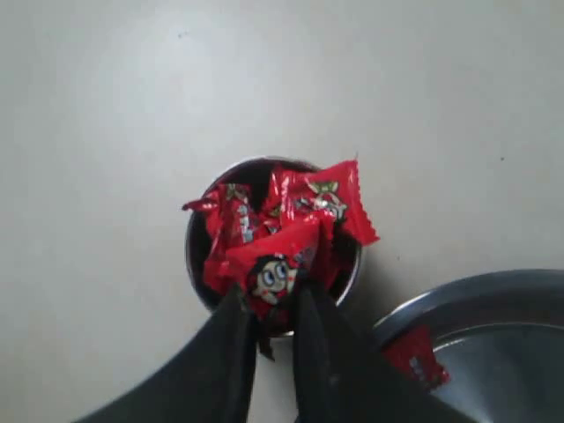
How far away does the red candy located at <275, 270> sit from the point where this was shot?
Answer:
10.7 cm
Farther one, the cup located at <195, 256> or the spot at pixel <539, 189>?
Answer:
the spot at pixel <539, 189>
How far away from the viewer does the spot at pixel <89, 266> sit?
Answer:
24.8 cm
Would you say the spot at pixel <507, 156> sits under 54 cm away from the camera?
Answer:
yes
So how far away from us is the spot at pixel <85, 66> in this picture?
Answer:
28.0 cm
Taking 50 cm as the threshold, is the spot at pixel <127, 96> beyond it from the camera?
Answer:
no
